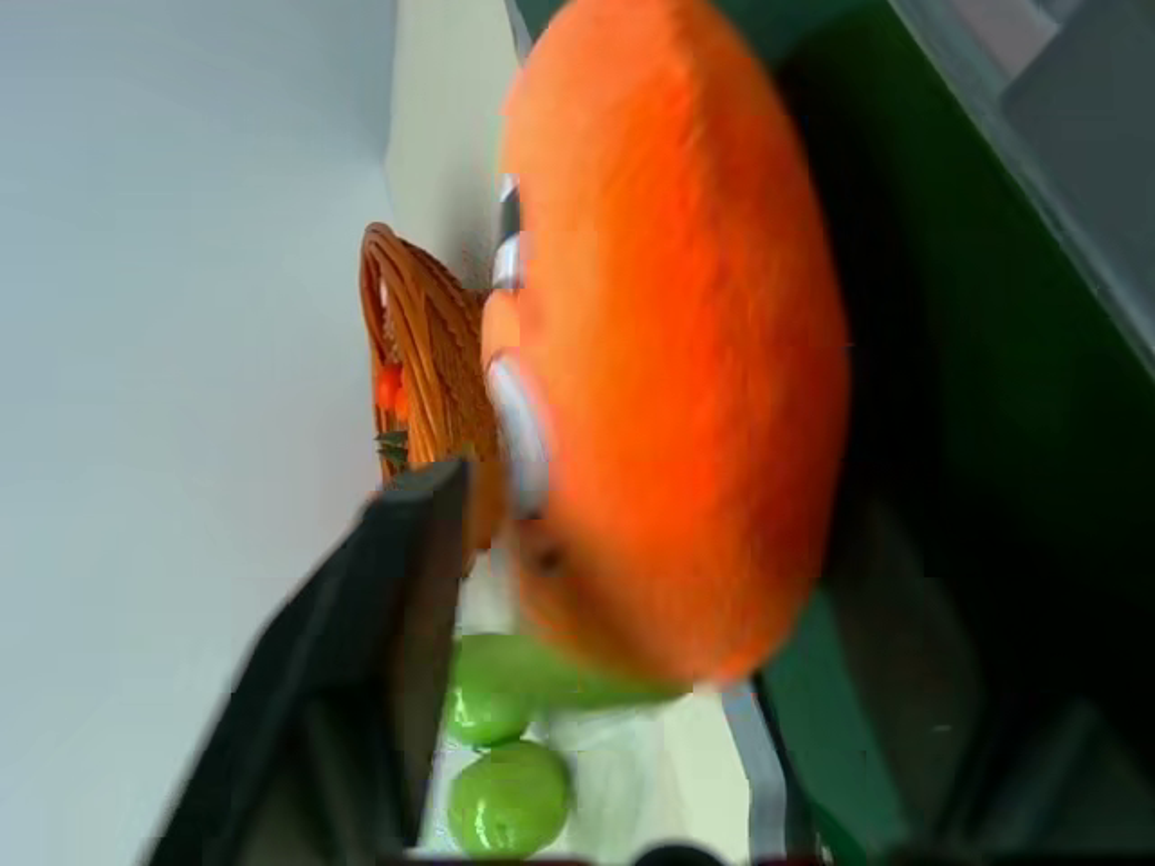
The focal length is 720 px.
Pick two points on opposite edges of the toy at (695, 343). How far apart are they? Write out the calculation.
Real size ≈ 4.7 cm
Edge pixels: (482, 343), (849, 343)
Apparent size = 849 − 482 = 367 px
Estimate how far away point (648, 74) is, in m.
0.078
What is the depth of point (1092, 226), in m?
0.068
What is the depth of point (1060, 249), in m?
0.071
